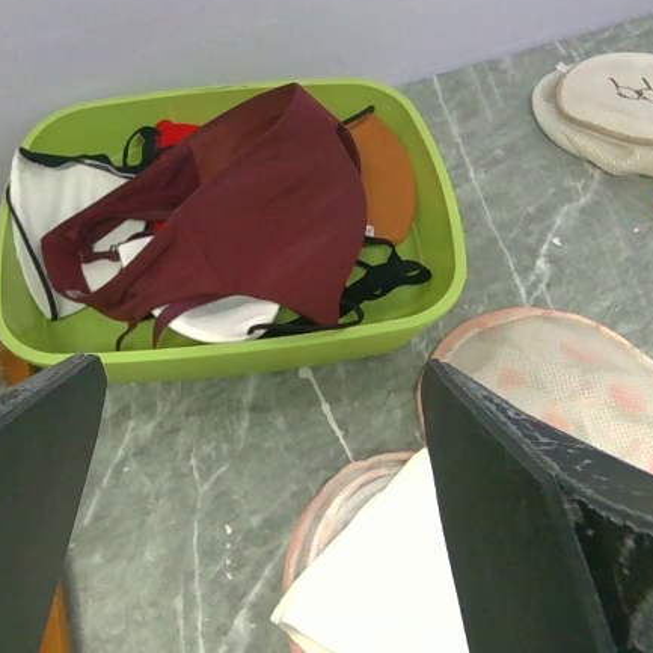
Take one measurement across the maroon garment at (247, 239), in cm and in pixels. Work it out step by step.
Physical size ≈ 21.5 cm
Opposite edges: (127, 322), (358, 163)
Size in pixels = √((358 − 127)² + (322 − 163)²) = 280 px
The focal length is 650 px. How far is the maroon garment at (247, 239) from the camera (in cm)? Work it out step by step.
Distance from the camera = focal length × physical size / size in pixels = 650 × 21.5 / 280 = 49.9 cm
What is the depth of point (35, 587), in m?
0.111
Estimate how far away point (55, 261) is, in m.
0.531
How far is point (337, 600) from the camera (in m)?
0.407
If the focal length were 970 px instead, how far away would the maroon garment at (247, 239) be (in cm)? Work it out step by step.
Distance from the camera = focal length × physical size / size in pixels = 970 × 21.5 / 280 = 74.5 cm
